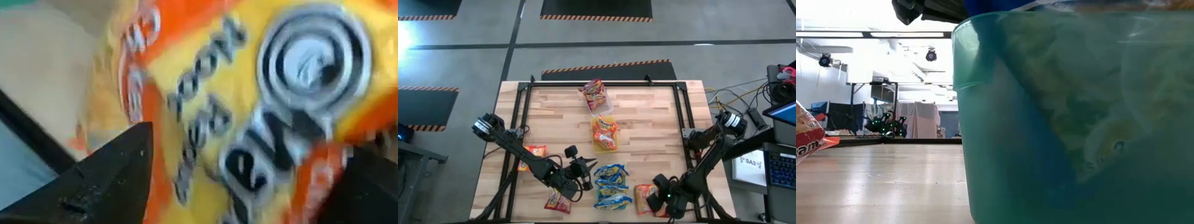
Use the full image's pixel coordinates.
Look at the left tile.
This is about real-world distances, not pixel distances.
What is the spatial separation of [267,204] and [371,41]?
41 mm

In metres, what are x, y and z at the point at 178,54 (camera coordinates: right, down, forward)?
(-0.005, -0.015, 0.093)

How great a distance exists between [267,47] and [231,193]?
3.5cm

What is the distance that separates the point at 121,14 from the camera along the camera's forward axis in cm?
11.0

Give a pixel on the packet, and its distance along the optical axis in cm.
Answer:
(292, 92), 7.7 cm

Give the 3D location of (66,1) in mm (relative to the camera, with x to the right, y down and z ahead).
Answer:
(-67, -56, 181)

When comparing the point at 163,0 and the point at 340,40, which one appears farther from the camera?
the point at 163,0

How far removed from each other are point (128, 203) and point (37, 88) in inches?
6.10

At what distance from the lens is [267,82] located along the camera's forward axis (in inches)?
3.10

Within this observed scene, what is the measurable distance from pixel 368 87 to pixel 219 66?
1.28 inches

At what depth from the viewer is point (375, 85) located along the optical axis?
2.81 inches

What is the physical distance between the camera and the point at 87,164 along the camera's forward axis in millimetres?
79

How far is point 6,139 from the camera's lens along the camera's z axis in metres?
0.24

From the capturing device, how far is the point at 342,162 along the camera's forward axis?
3.10 inches

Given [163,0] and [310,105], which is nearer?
[310,105]

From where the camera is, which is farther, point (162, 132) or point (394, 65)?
point (162, 132)

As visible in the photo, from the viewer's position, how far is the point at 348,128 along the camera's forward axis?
2.93 inches

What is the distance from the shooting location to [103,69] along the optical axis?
12.9cm
